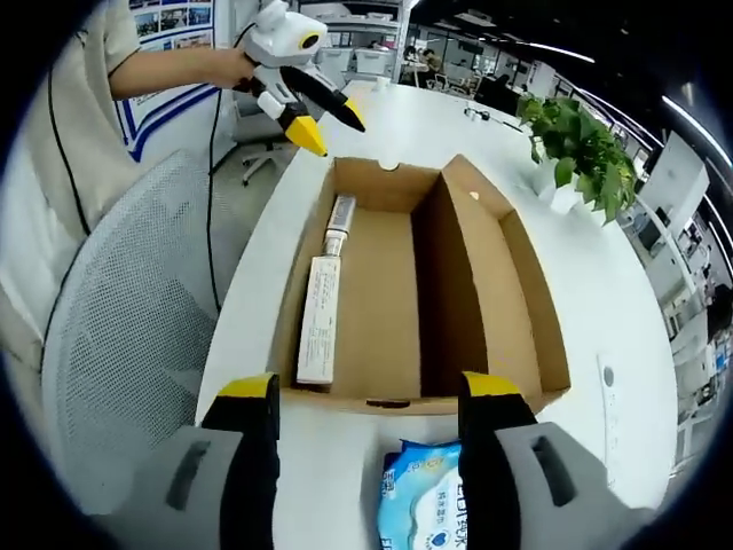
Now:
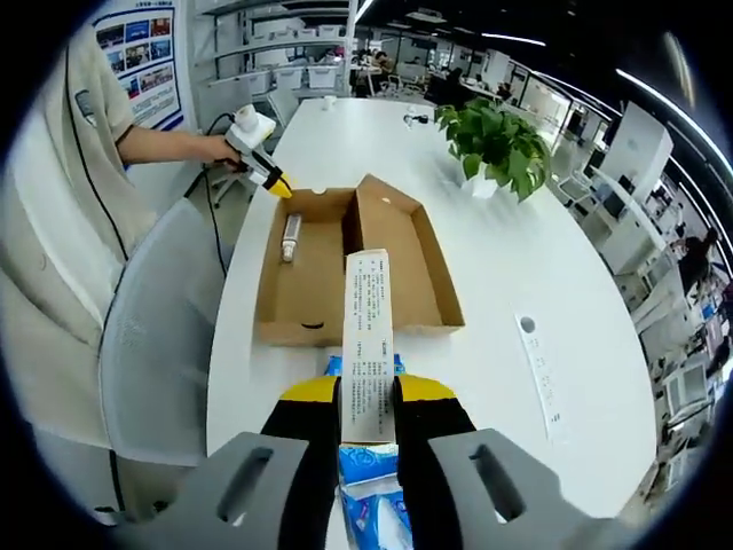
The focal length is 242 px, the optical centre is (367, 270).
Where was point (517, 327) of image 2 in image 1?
[600, 378]
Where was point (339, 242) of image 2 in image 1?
[409, 242]
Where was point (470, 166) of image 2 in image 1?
[562, 173]
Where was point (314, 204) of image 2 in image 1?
[378, 184]
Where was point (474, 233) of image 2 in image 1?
[560, 254]
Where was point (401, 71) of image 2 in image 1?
[447, 71]
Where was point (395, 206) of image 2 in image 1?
[484, 206]
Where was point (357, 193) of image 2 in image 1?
[444, 176]
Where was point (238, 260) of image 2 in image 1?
[259, 250]
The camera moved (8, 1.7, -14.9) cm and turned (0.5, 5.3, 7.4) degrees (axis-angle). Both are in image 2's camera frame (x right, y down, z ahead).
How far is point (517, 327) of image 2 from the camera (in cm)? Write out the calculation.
In image 1: (600, 378)
Lens distortion: too large to triangulate
Depth ≈ 40.8 cm
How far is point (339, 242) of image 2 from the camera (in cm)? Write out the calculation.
In image 1: (409, 242)
Lens distortion: small
With the camera's turn undone = (409, 242) rotated by (-0.5, -5.3, -7.4) degrees = (383, 241)
Shift in x = 383 − 339 = 44 px
Pixels from centre = 383 − 367 = 16 px
Depth = (focal length × move right − pixels from centre × move ahead) / shift = (242 × 8 − 16 × (-14.9)) / 44 = (1936 − (-238.4)) / 44 = 2174.4 / 44 = 49.4 cm
